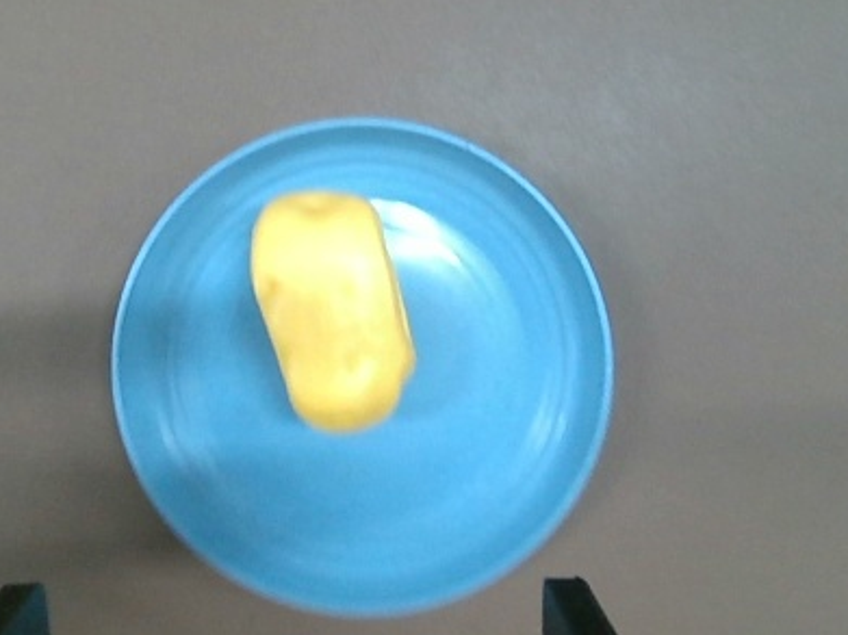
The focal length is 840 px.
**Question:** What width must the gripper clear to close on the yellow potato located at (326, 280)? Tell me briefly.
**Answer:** roughly 5 centimeters

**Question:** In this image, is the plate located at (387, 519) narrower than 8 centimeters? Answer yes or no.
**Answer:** no

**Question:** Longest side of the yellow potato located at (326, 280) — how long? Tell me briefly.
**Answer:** 9 centimeters.

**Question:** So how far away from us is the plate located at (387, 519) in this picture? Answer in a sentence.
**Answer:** Its depth is about 35 centimeters.

